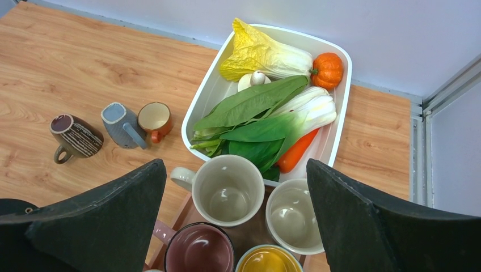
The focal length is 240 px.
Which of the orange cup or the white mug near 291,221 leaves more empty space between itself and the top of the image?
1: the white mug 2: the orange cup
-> 1
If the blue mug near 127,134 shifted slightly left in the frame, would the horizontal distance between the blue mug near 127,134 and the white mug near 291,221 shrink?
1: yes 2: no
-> 2
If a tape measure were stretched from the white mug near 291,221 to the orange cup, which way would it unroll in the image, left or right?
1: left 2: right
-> 1
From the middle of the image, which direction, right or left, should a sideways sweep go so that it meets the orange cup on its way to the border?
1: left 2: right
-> 1
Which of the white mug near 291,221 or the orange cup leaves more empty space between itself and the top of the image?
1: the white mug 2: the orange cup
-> 1
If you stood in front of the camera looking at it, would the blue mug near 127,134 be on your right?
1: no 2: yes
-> 2
